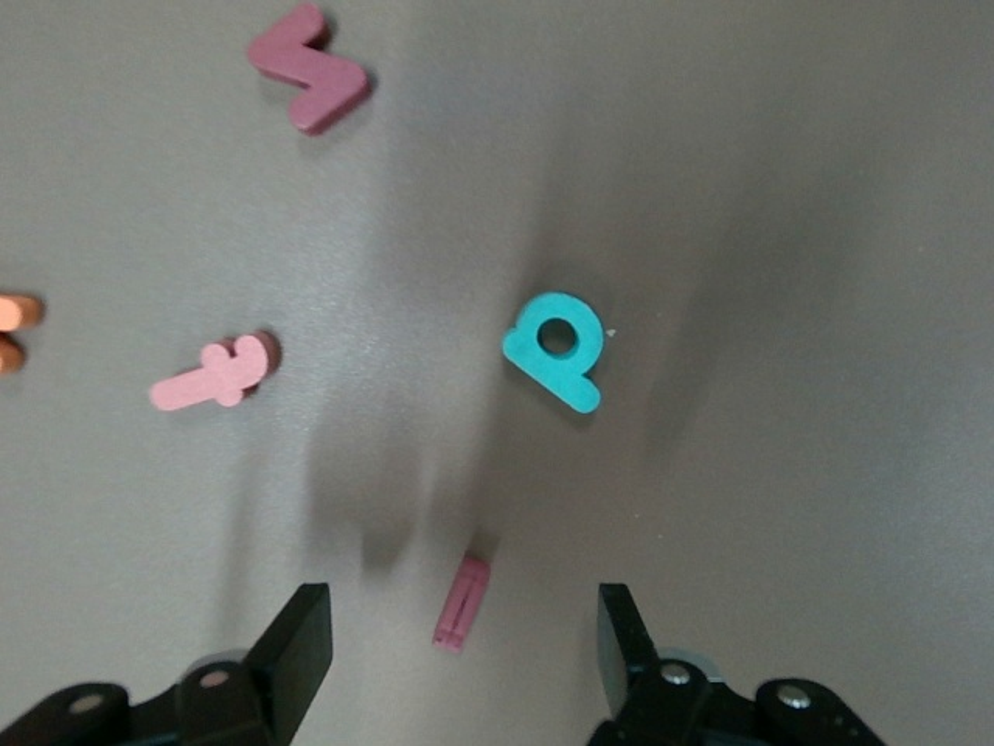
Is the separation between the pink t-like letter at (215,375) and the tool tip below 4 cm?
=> No
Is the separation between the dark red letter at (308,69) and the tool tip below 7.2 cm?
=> No
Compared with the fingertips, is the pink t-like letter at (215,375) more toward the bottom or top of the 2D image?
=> Top
